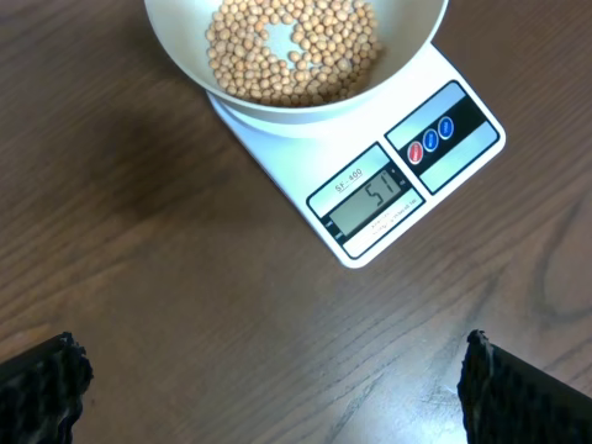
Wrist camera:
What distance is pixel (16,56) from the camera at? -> 32 cm.
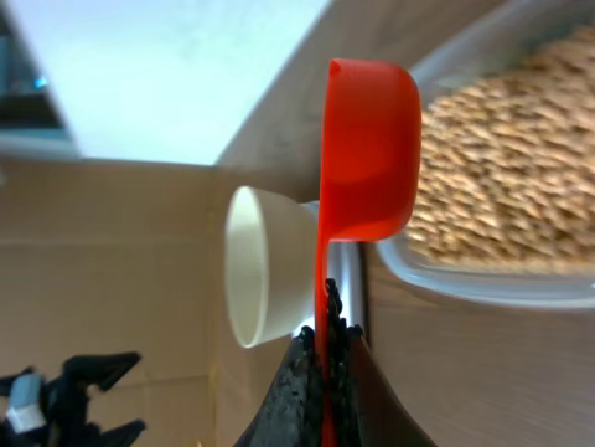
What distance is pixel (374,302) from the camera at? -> 38 cm.
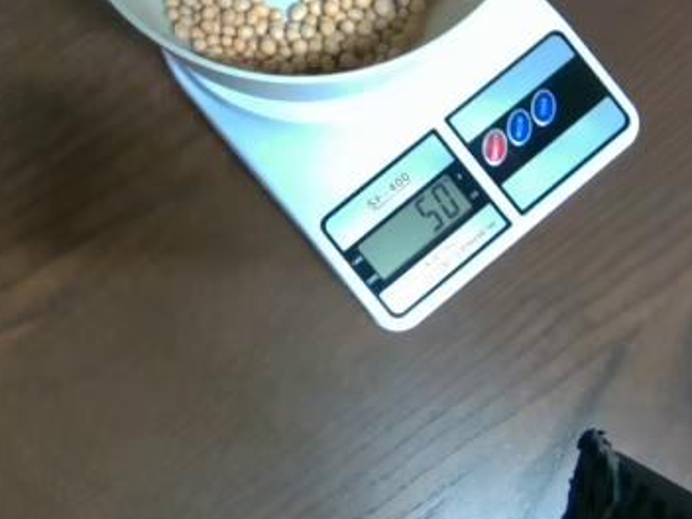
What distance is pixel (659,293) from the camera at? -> 32 cm.
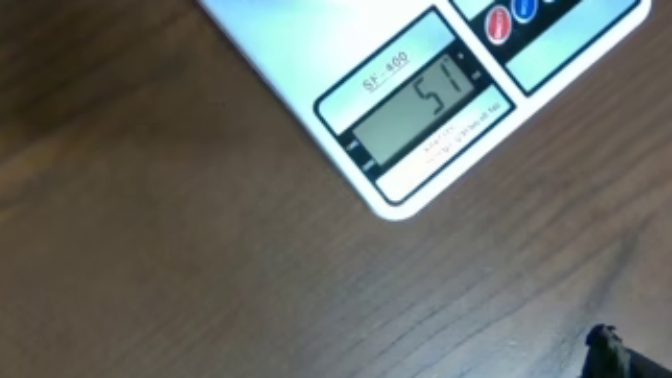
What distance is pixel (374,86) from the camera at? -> 29 cm.
